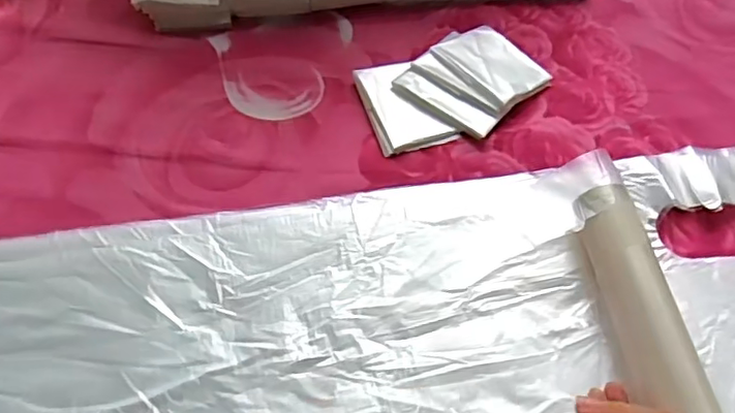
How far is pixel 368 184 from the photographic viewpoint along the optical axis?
17.81 inches

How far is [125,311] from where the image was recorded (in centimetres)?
41.1

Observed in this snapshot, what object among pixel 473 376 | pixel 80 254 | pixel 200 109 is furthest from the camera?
pixel 200 109

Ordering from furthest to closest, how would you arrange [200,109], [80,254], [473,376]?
[200,109] → [80,254] → [473,376]

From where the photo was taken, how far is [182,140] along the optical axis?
478 millimetres

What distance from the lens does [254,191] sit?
0.460m

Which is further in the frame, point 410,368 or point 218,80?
point 218,80

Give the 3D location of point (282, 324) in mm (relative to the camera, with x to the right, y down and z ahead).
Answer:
(-52, 74, 398)

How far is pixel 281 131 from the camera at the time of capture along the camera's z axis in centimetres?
48.4

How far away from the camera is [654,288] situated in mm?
364

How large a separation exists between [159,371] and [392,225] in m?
0.169

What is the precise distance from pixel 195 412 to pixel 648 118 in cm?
38.8

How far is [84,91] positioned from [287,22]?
168 mm

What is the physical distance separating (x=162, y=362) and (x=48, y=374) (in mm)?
65

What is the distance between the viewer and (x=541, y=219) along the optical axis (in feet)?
1.331

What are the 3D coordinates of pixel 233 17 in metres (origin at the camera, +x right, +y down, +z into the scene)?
(-0.113, -0.161, 0.539)

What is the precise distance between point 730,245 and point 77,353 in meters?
0.435

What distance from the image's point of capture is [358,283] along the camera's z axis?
1.341 ft

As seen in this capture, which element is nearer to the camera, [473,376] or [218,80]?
[473,376]

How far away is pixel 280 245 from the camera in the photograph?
0.428m

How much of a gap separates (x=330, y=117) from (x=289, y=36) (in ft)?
0.303

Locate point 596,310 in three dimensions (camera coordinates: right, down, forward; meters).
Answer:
(0.150, 0.068, 0.393)
